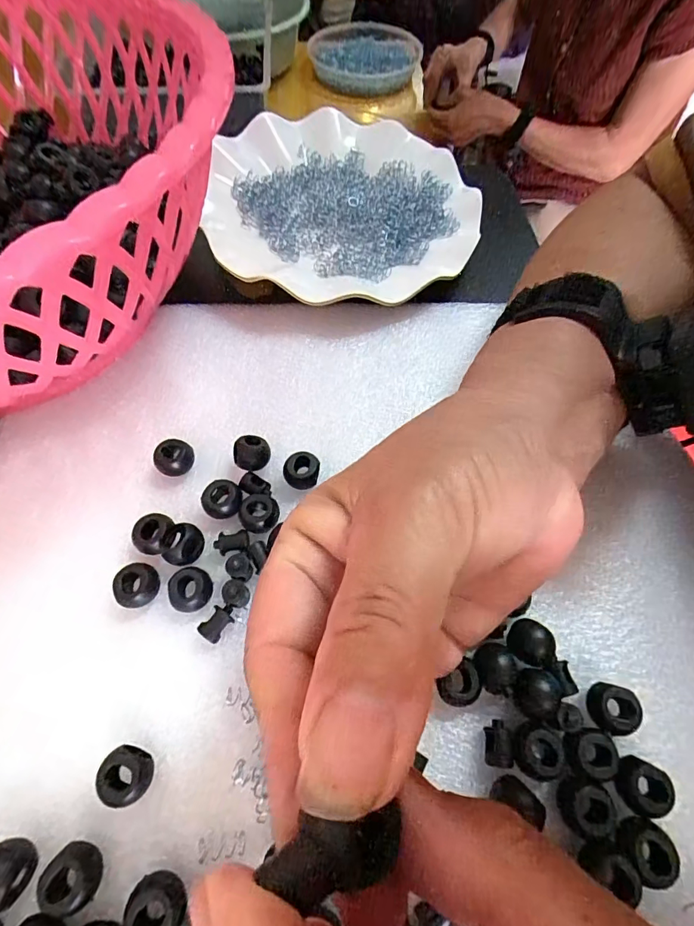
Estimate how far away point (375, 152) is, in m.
0.280
